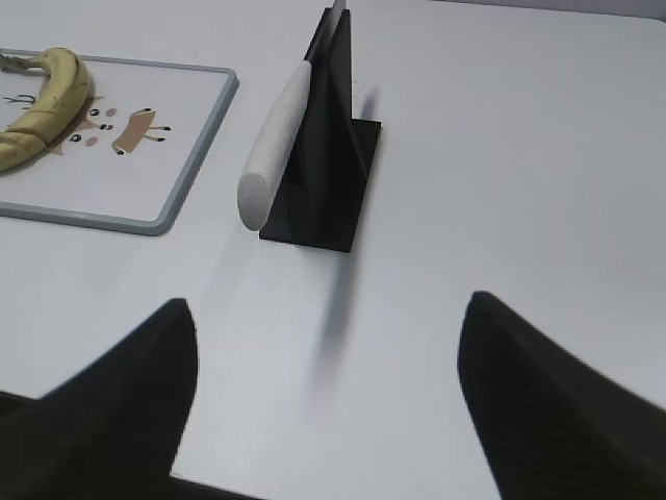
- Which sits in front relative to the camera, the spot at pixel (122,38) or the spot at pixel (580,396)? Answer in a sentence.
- Measured from the camera, the closer of the spot at pixel (122,38) and the spot at pixel (580,396) is the spot at pixel (580,396).
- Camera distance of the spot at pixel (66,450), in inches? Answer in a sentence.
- Relative to the camera, the spot at pixel (66,450) sits at a depth of 2.6 inches.
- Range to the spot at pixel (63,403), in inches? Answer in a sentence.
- The spot at pixel (63,403) lies at roughly 3.0 inches from the camera.
